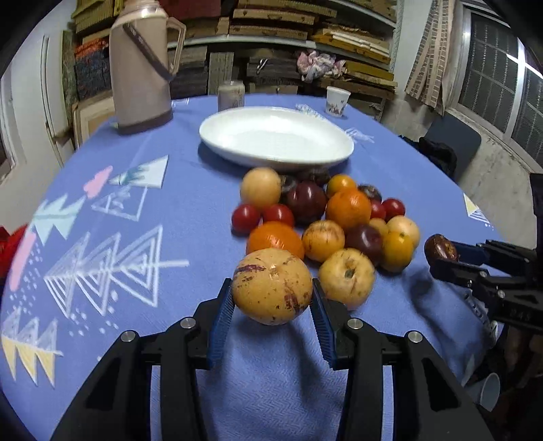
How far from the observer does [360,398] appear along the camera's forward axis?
0.131ft

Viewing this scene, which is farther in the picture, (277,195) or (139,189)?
(139,189)

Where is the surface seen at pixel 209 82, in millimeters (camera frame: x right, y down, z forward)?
(-426, -1008, 1108)

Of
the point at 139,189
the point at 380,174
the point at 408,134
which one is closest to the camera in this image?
the point at 139,189

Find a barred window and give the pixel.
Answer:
(502, 68)

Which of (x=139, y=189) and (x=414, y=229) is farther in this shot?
(x=139, y=189)

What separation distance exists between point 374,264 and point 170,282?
0.567 feet

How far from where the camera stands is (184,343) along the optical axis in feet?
0.21

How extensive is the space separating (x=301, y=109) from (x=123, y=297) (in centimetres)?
62.0

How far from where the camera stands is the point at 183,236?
0.19m

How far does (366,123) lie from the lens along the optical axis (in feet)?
1.73

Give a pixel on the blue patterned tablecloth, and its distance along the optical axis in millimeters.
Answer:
[118, 265], 158 millimeters

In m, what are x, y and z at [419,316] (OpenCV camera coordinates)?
(0.136, 0.080, 0.146)

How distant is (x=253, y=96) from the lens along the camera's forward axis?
616 mm

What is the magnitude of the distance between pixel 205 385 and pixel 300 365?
0.07m

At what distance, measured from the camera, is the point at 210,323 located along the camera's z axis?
78 millimetres

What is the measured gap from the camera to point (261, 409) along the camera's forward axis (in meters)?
0.10

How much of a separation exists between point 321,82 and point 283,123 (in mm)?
1138

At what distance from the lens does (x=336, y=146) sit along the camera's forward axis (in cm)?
33.9
